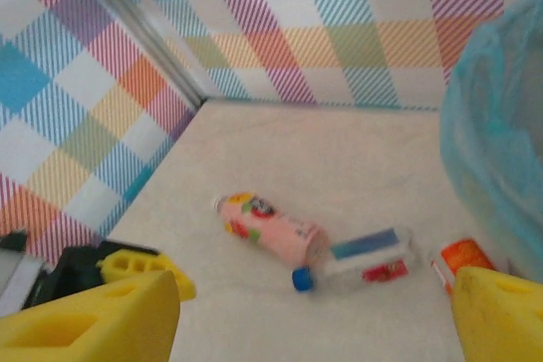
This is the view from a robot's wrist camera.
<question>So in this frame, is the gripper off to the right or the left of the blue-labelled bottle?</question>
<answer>left</answer>
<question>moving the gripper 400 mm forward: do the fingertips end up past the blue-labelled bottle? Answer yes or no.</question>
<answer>yes</answer>
